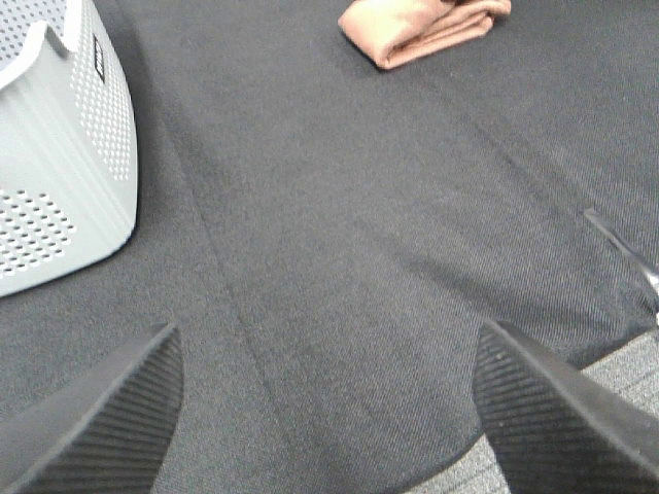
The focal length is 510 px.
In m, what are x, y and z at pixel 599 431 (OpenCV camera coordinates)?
(0.039, 0.030, 0.074)

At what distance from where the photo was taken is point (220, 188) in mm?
489

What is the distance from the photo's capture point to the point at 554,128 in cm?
48.7

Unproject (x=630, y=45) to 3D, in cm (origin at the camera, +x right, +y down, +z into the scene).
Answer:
(32.4, -19.1, 54.8)

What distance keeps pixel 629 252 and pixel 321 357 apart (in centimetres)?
25.1

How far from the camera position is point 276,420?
0.351m

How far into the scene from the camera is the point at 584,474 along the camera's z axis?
76 millimetres

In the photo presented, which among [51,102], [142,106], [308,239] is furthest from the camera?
[142,106]

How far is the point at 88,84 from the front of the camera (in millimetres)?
403

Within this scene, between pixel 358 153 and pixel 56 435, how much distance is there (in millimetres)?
441

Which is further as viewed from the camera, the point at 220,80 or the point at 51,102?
the point at 220,80

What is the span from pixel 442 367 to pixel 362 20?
0.416 metres

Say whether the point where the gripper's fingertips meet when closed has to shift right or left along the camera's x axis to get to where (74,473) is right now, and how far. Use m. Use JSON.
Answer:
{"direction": "left", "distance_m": 0.035}

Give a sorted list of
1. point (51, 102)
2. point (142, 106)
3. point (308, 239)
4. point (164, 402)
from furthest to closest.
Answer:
point (142, 106)
point (308, 239)
point (51, 102)
point (164, 402)

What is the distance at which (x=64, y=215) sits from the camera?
387mm

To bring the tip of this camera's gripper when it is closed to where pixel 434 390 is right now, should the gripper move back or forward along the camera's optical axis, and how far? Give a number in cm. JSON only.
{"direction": "forward", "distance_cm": 23.0}

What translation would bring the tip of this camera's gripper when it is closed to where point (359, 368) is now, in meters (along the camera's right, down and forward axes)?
(0.023, 0.072, 0.245)

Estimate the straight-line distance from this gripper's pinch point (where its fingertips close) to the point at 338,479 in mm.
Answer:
242

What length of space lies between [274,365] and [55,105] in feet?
0.762

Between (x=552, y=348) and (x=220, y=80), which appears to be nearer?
(x=552, y=348)

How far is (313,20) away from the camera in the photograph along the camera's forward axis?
2.124 ft

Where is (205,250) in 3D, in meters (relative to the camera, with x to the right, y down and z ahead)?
(-0.107, 0.023, 0.446)

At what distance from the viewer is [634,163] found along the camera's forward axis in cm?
45.0

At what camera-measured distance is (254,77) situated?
0.589 m

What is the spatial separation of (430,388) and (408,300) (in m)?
0.070

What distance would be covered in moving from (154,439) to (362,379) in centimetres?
27.3

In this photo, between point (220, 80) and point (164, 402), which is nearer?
point (164, 402)
